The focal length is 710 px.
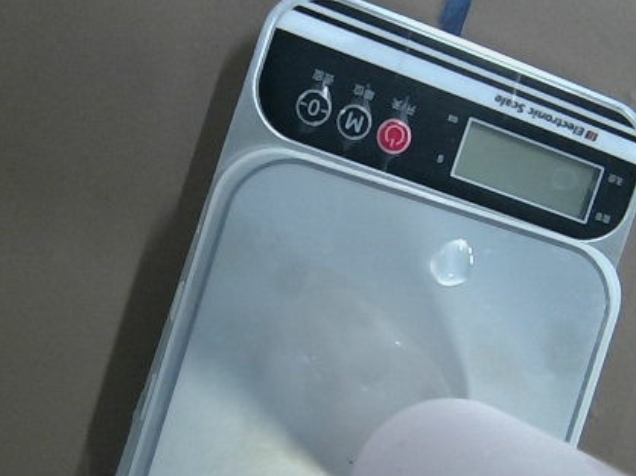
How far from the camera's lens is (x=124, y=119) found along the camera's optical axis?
0.795ft

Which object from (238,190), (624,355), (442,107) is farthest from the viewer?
(624,355)

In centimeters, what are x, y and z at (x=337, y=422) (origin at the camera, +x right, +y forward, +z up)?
(0.6, 23.4, -6.0)

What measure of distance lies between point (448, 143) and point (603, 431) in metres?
0.138

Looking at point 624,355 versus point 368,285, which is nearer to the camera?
point 368,285

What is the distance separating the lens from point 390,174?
241mm

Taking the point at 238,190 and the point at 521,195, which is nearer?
the point at 238,190

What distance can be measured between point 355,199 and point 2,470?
155 mm

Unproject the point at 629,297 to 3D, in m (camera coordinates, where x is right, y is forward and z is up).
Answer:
(0.124, 0.285, -0.024)

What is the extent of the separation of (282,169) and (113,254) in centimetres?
7.0

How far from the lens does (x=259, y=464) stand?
0.760ft

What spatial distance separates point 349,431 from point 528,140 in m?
0.118

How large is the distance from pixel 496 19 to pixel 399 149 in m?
0.068

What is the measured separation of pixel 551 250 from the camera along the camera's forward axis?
0.240 m

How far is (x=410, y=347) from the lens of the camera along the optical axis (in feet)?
0.769

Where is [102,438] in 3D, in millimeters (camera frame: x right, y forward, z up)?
(-76, 252, -71)

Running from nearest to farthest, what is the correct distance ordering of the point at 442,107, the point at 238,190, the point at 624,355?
the point at 238,190, the point at 442,107, the point at 624,355

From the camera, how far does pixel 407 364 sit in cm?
23.5

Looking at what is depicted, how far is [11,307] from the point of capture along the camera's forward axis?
0.794 feet

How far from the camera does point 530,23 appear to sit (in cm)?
26.5

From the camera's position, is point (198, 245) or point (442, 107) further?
point (442, 107)

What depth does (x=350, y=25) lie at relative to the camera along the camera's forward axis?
234mm

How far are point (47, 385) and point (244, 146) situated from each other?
0.355 ft
